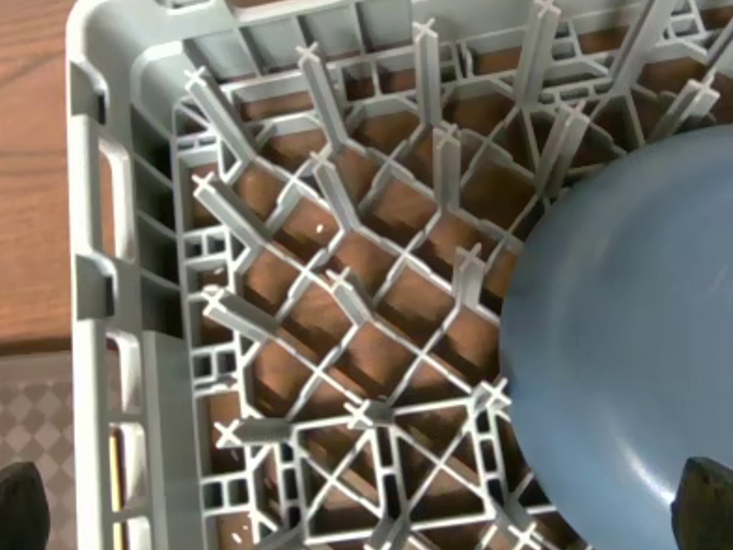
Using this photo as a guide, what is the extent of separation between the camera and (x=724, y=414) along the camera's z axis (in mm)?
206

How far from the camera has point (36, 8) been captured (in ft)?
1.364

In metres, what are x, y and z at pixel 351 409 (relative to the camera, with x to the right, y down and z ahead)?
(-0.007, 0.065, 0.291)

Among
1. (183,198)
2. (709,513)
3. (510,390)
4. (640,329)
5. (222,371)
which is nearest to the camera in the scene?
(709,513)

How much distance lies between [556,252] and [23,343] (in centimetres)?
30.4

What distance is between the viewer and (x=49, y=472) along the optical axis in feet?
1.079

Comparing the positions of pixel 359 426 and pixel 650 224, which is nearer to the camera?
pixel 650 224

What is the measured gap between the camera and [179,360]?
311 millimetres

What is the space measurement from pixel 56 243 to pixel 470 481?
278mm

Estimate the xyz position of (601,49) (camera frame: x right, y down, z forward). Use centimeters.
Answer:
(13.4, -12.9, 34.7)

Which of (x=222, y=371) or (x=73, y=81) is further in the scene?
(x=222, y=371)

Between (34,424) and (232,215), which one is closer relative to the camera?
(232,215)

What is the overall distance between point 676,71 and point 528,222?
0.120 metres

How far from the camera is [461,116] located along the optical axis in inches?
13.78

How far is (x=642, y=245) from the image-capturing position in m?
0.225

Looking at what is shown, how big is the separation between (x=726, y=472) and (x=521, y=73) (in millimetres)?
267

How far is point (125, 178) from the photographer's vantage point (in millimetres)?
302

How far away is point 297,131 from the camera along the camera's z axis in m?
0.357

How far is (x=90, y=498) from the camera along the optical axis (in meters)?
0.226

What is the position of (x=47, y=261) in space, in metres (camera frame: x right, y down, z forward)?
(-0.193, -0.008, 0.366)

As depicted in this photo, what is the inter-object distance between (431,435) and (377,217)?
12.1 centimetres

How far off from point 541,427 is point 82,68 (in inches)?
10.23

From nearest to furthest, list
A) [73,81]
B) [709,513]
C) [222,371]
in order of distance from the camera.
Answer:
[709,513], [73,81], [222,371]
